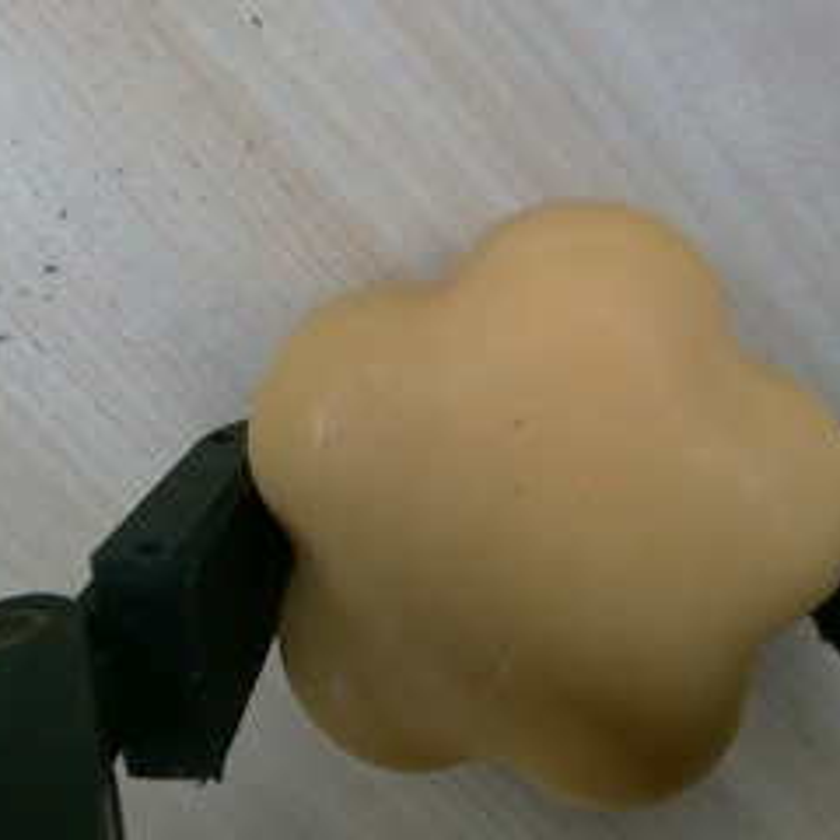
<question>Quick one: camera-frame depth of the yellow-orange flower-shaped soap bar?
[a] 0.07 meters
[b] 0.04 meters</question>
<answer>a</answer>
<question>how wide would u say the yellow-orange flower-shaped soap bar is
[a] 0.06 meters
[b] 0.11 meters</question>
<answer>a</answer>
